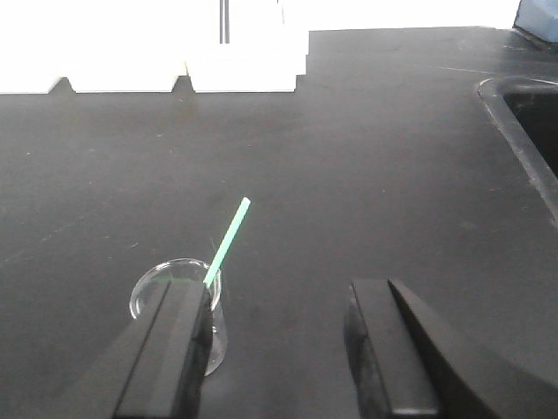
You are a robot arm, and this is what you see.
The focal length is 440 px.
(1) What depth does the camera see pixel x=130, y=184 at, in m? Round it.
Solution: 0.42 meters
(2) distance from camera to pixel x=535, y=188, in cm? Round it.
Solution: 39 centimeters
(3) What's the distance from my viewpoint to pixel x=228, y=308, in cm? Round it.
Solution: 31 centimeters
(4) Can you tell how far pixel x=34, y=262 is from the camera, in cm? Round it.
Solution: 35 centimeters
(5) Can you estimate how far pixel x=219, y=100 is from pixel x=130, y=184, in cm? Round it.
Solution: 17 centimeters
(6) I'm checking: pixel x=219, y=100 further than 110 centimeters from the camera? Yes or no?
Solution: no
